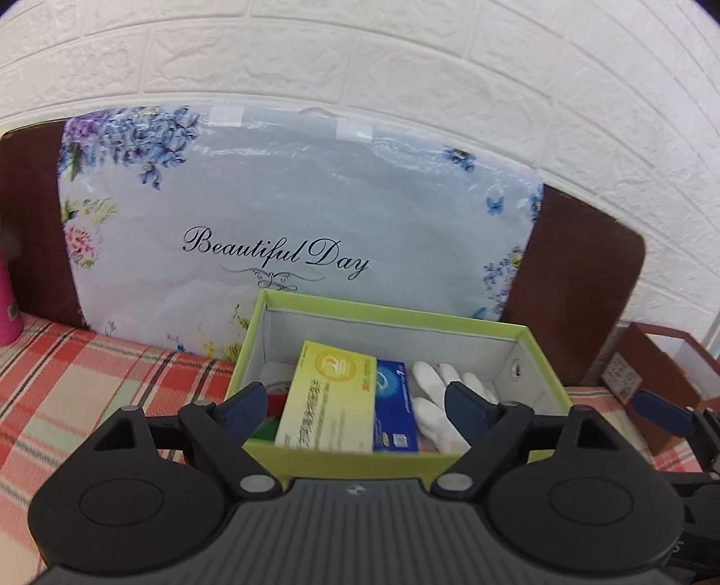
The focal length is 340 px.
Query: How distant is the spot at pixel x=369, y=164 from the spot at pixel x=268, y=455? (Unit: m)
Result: around 0.225 m
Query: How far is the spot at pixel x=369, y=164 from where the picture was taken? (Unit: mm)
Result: around 256 mm
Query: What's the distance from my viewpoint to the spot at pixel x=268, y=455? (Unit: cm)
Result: around 17.6 cm
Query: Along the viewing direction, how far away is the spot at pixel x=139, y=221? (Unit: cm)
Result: around 26.0 cm
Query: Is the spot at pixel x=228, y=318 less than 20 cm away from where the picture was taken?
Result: no
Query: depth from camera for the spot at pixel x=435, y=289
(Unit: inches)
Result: around 12.5 in
